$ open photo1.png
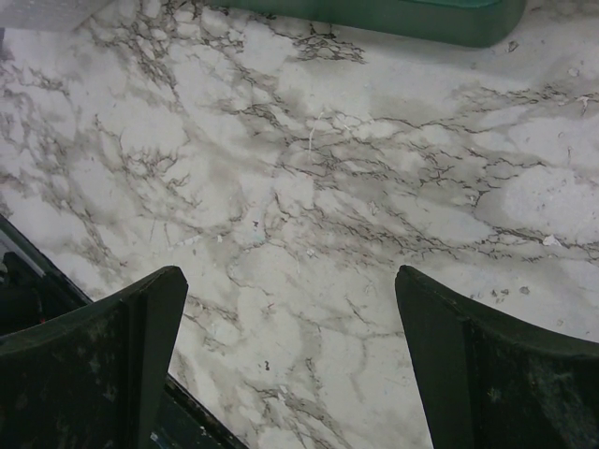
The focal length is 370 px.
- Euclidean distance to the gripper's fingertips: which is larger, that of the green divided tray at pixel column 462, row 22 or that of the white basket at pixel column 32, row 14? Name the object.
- the white basket
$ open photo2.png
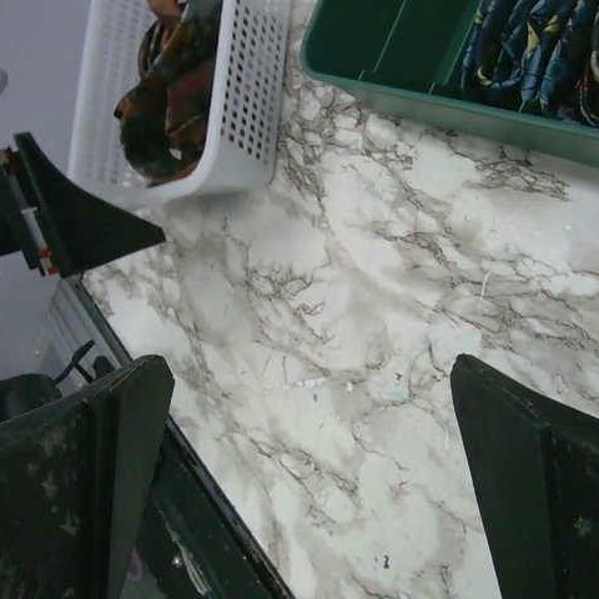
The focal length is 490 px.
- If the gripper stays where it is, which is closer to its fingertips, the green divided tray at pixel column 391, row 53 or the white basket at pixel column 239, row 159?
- the green divided tray
